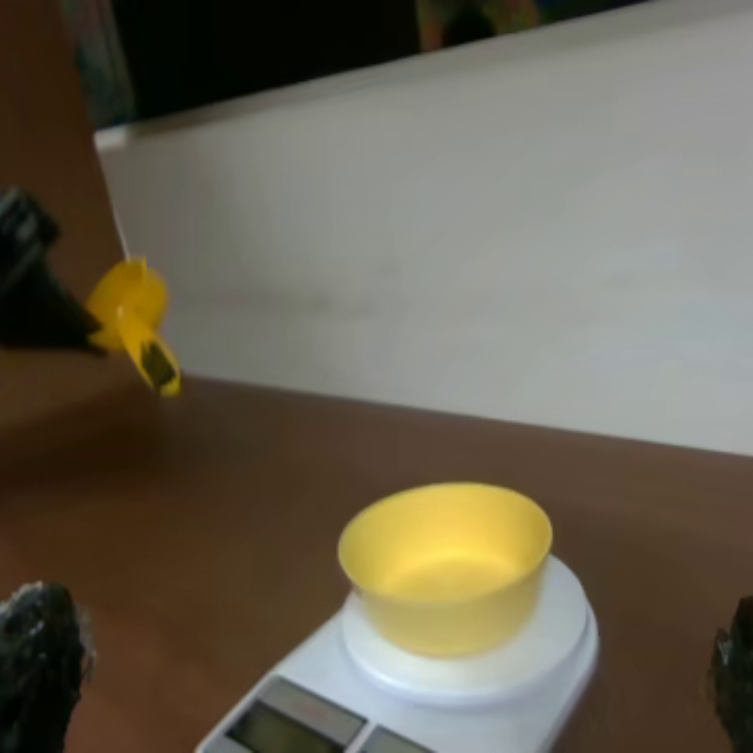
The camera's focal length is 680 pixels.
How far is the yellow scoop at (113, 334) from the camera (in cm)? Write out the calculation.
Actual span ≈ 4.5 cm
Opposite edges: (90, 338), (156, 327)
Span in the image = sqrt((156 - 90)^2 + (338 - 327)^2) = 67 px
Depth = focal length * actual span / span in the image = 680 * 4.5 / 67 = 45.7 cm
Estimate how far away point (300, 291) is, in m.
0.885
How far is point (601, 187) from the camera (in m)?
0.613
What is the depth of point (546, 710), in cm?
33.3
